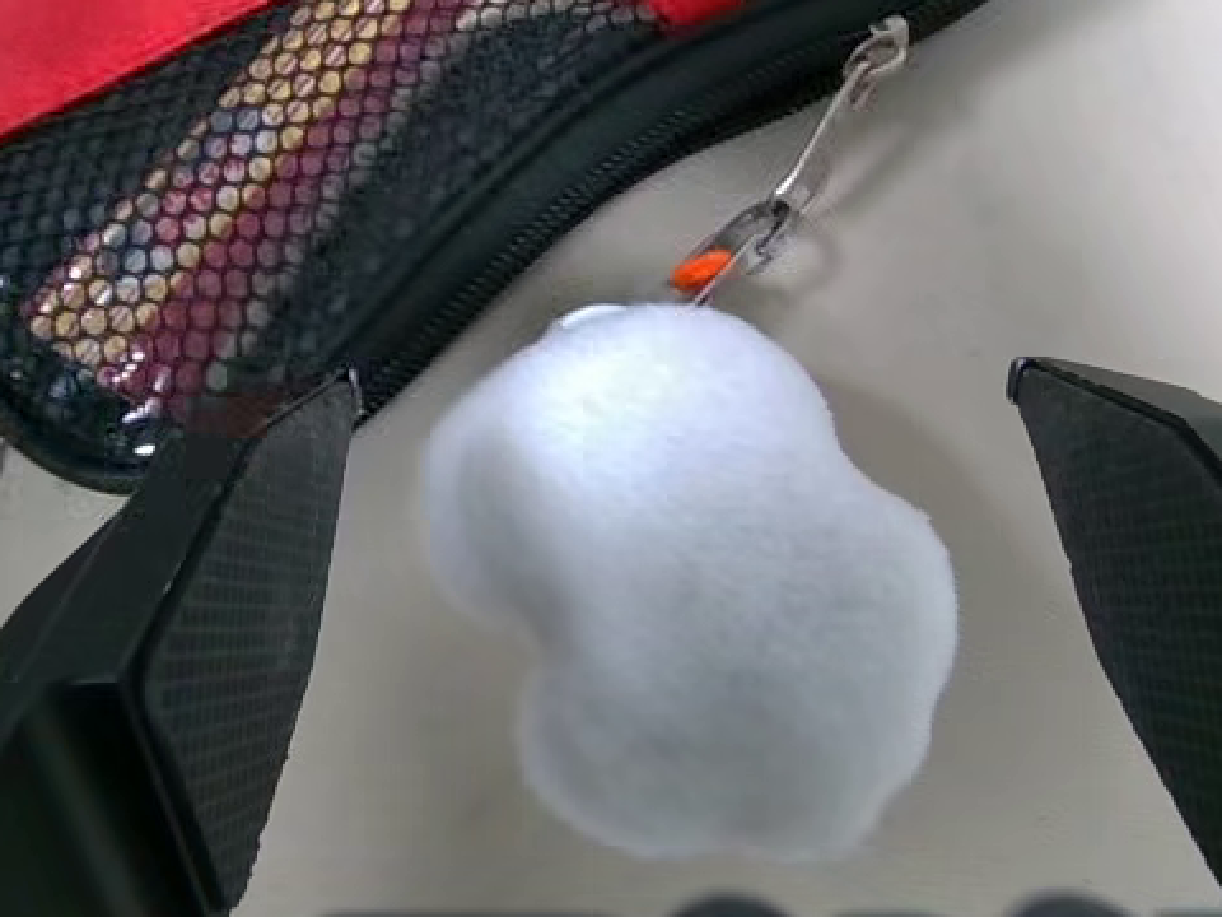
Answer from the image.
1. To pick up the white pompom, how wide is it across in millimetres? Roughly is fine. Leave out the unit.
59
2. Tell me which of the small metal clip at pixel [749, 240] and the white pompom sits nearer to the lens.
white pompom
